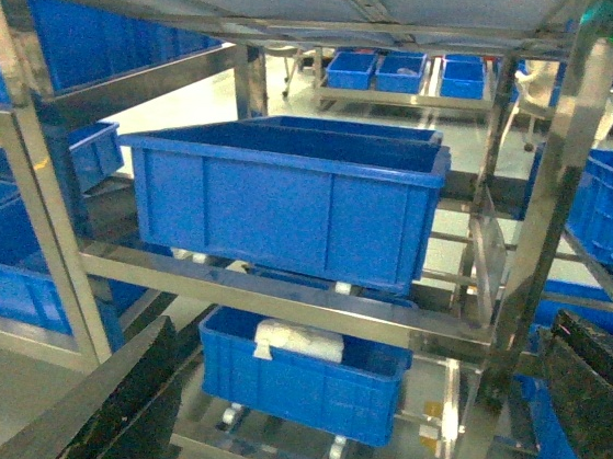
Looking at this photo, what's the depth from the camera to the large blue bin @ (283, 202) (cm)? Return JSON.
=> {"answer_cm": 61.1}
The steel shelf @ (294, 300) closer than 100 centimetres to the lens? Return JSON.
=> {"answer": true}
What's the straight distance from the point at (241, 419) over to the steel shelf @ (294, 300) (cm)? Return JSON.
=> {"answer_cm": 47.8}
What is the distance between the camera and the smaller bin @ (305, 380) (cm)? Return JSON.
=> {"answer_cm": 85.8}
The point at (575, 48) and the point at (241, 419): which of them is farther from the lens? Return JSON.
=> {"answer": "point at (241, 419)"}
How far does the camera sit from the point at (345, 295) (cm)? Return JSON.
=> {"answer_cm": 60.7}
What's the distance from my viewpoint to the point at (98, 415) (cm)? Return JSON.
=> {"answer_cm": 7.3}
